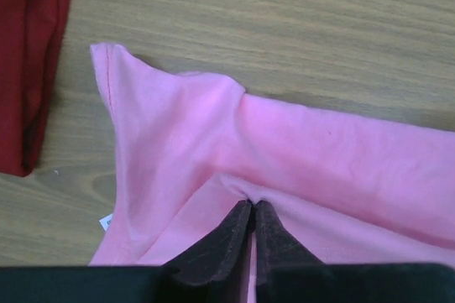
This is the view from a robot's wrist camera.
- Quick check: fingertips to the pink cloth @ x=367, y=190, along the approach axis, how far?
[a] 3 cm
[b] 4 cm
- [b] 4 cm
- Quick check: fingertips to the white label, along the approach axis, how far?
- 3 cm
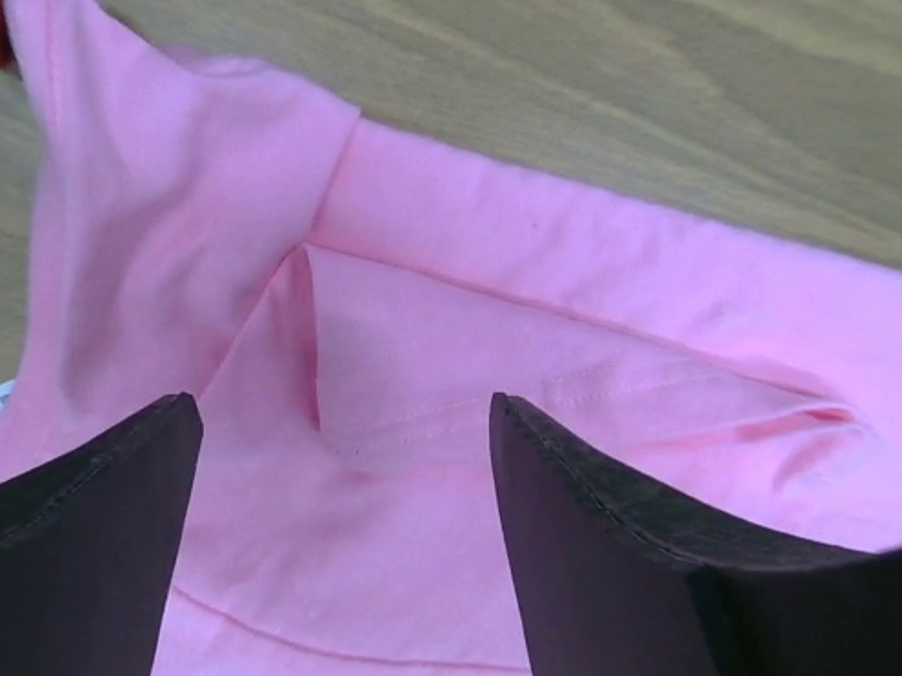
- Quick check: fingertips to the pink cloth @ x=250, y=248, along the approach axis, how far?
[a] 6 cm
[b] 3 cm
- [a] 6 cm
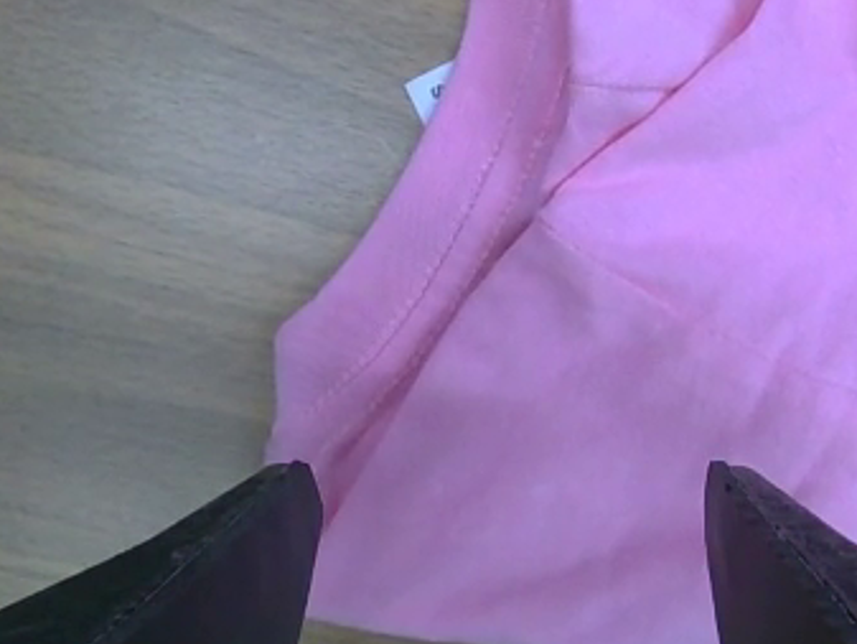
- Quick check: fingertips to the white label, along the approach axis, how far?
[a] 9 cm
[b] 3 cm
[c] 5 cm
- [a] 9 cm
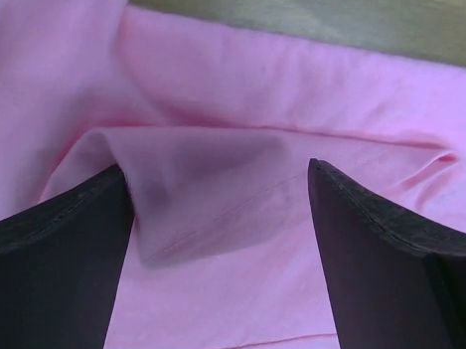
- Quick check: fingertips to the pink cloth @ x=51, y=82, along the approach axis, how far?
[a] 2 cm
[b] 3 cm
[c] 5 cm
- [a] 2 cm
